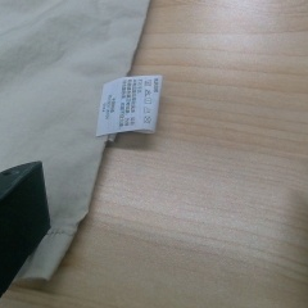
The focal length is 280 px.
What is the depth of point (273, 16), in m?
0.147
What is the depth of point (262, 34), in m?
0.141
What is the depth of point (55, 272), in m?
0.097
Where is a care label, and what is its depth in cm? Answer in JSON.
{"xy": [128, 105], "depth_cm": 12.0}
